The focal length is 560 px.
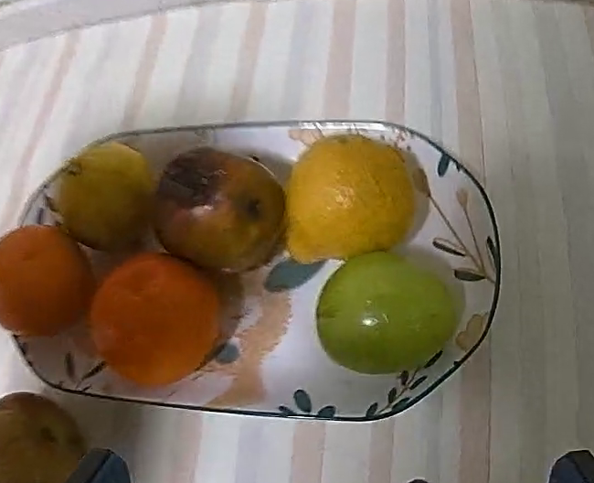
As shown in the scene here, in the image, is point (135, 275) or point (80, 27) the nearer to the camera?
point (135, 275)

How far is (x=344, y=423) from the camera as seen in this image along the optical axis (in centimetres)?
26.5

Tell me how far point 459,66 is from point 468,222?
126mm

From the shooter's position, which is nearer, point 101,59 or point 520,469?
point 520,469

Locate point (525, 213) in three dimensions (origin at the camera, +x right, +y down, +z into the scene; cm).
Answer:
(12.5, -1.7, 29.3)

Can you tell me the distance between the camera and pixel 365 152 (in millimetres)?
252

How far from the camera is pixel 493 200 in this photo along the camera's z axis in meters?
0.300

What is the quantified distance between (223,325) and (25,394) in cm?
11.3

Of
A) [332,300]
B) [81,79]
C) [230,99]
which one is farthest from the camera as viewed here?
[81,79]

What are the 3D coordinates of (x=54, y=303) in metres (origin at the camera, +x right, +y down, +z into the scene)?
(-0.126, 0.029, 0.272)

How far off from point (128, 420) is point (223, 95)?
0.699 feet

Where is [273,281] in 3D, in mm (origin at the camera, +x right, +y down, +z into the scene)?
(-12, 21, 296)

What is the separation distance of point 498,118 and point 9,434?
1.052ft

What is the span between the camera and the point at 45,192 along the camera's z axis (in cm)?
33.0

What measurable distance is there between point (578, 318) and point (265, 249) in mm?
163

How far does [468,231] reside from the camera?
0.273m

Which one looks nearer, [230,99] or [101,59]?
[230,99]

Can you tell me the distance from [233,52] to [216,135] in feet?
0.311

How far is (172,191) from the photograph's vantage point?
0.259 meters

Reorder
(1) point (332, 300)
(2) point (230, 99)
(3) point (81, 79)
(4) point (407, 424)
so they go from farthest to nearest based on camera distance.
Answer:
(3) point (81, 79), (2) point (230, 99), (4) point (407, 424), (1) point (332, 300)

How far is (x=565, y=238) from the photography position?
283 millimetres

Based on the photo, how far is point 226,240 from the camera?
0.255m

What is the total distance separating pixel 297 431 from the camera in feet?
0.879
